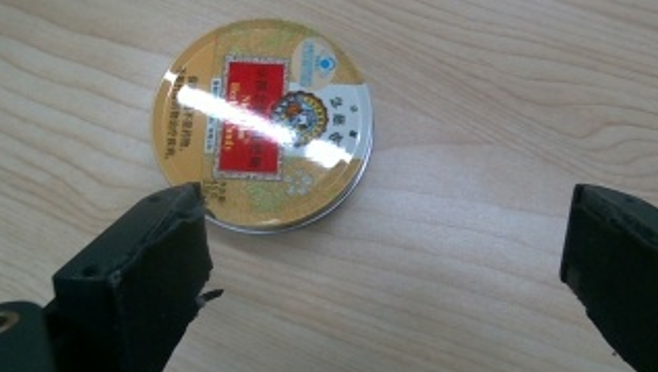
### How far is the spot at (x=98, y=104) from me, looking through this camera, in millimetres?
roughly 168 mm

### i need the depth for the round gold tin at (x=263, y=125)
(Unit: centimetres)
roughly 14.0 cm

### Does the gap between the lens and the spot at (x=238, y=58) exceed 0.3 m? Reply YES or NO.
NO

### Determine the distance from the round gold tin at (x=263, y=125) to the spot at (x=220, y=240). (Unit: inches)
roughly 1.7 in

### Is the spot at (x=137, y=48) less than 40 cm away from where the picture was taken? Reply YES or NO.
YES

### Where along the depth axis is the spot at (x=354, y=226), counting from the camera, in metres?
roughly 0.157 m

